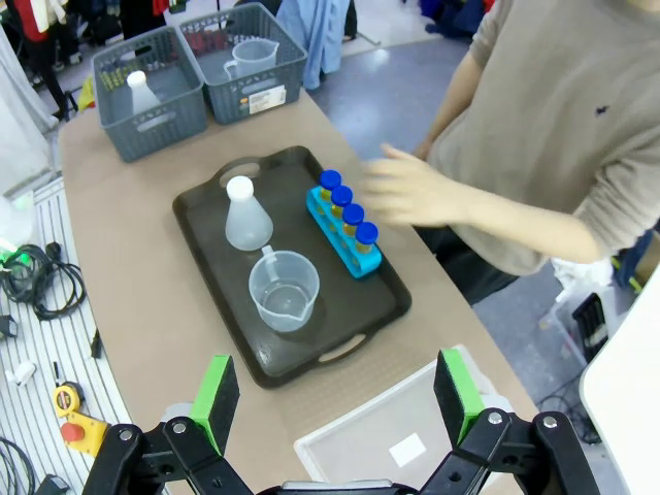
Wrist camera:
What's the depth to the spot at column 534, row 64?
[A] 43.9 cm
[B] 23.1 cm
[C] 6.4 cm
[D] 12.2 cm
[A]
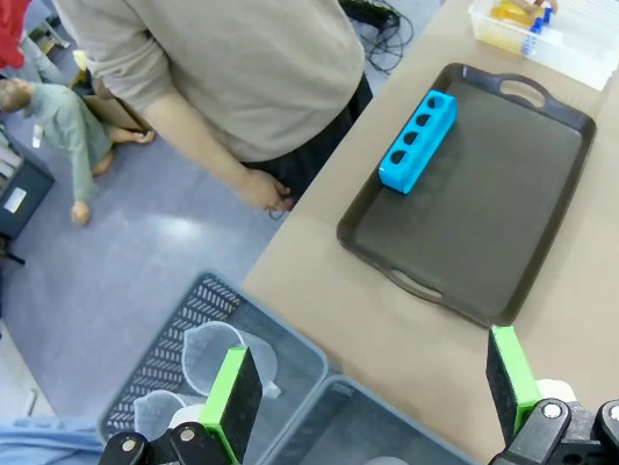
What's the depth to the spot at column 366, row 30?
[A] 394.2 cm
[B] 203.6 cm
[B]
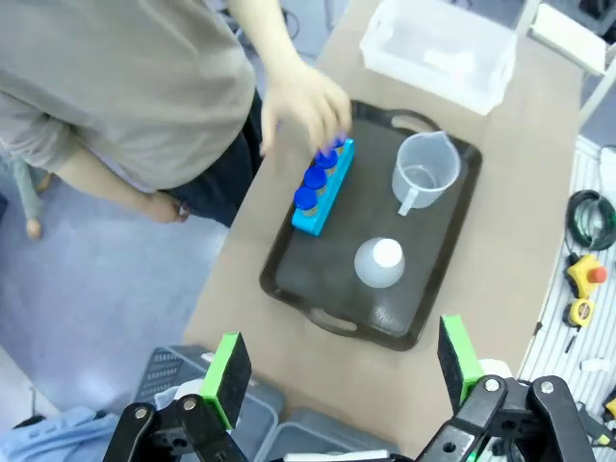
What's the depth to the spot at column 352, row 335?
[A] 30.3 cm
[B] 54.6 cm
[B]
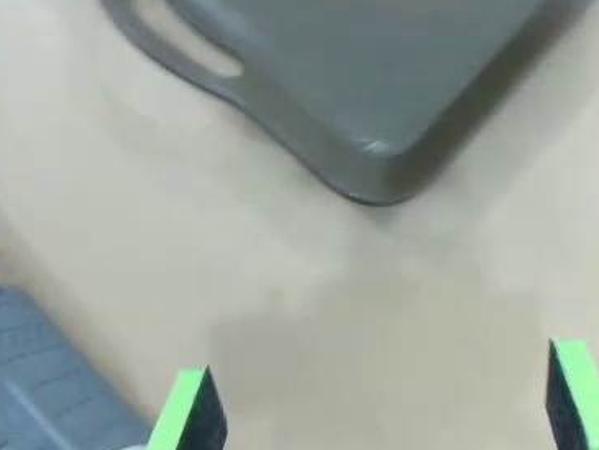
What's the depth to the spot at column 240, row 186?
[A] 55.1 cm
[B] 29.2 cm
[B]
